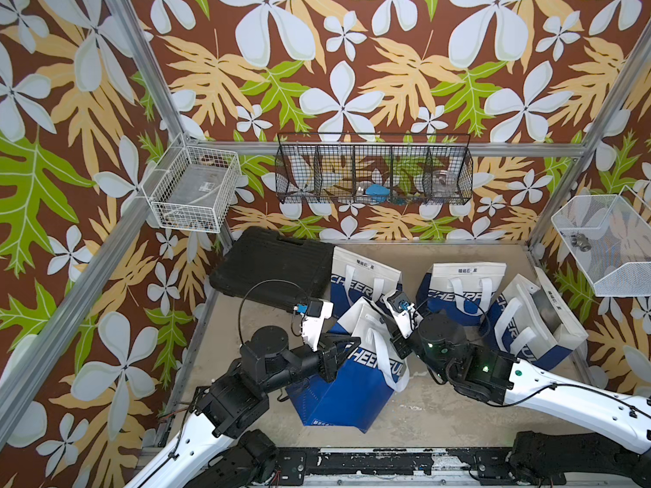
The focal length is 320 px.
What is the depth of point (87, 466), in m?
0.622
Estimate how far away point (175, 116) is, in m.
0.874
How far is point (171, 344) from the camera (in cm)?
91.1
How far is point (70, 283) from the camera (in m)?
0.585
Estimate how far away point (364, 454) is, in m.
0.782
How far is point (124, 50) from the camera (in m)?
0.728
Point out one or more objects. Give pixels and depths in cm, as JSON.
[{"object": "black plastic tool case", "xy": [263, 267], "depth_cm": 105.2}, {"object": "small dark object in mesh basket", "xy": [580, 240], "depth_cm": 86.5}, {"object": "black base rail", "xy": [361, 466], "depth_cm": 76.4}, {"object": "black wire basket", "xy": [356, 168], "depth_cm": 99.2}, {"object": "white wire basket", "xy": [189, 186], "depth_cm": 87.1}, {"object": "white mesh basket", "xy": [620, 249], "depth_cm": 83.5}]
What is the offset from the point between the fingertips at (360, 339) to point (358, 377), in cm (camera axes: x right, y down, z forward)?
-0.4, 8.2, 1.8
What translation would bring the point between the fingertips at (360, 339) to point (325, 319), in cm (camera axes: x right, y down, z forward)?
-6.2, -4.8, -6.0
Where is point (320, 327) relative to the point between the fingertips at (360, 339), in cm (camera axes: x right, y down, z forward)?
-7.1, -3.5, -6.7
